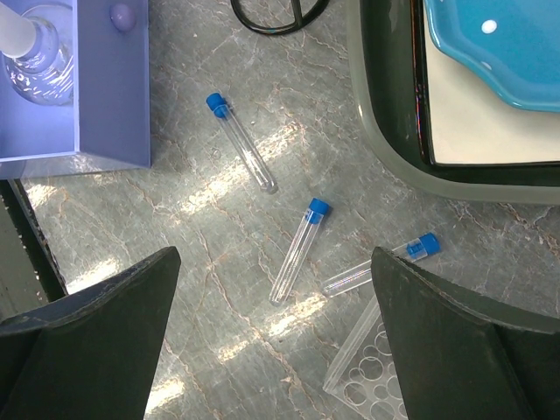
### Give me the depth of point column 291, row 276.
256mm.

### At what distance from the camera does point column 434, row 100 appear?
201mm.

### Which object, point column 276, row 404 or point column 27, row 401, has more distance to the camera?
Point column 276, row 404.

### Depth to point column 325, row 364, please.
248mm.

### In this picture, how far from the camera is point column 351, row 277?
245mm.

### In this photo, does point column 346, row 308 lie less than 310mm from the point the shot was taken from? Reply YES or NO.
YES.

